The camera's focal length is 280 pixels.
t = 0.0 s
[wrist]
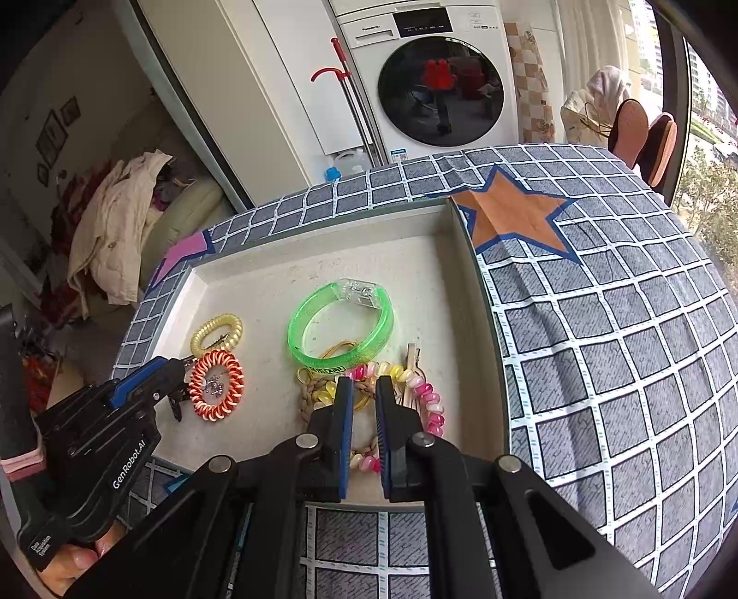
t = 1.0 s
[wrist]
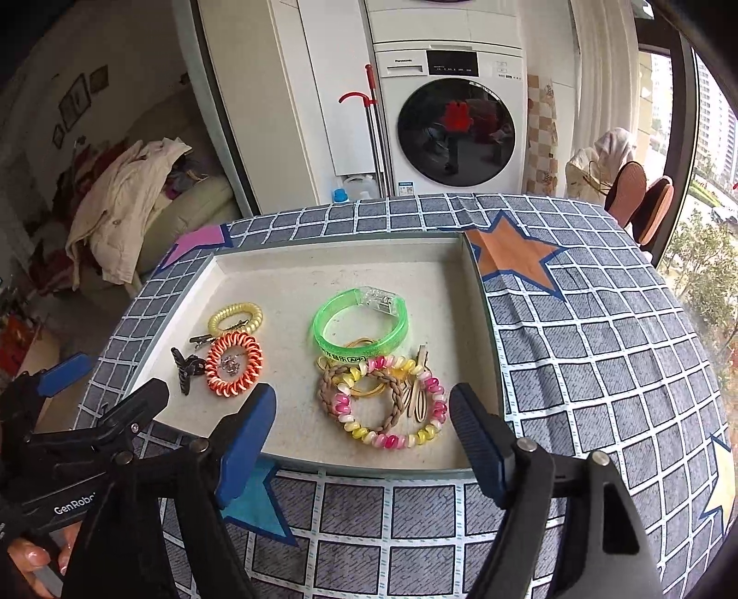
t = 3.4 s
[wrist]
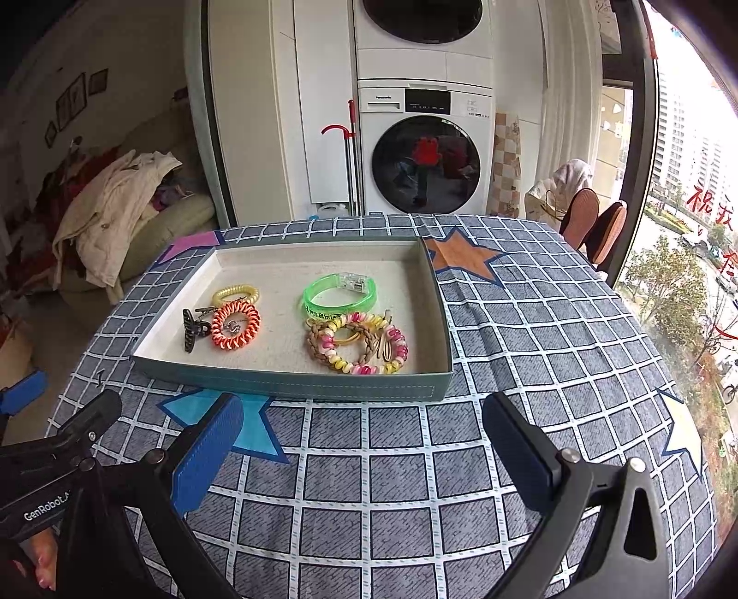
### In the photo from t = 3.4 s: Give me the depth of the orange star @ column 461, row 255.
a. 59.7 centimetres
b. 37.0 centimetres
b.

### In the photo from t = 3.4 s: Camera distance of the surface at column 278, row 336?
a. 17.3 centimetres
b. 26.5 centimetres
b.

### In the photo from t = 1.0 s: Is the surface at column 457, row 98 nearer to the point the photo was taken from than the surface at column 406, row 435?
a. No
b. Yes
a.

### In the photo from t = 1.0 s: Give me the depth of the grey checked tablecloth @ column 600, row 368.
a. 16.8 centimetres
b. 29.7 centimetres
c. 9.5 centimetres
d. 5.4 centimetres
a.

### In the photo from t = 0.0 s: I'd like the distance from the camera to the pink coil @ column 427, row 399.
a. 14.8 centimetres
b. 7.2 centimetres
a.

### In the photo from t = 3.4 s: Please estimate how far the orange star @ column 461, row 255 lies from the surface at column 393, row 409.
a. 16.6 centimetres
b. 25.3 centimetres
b.

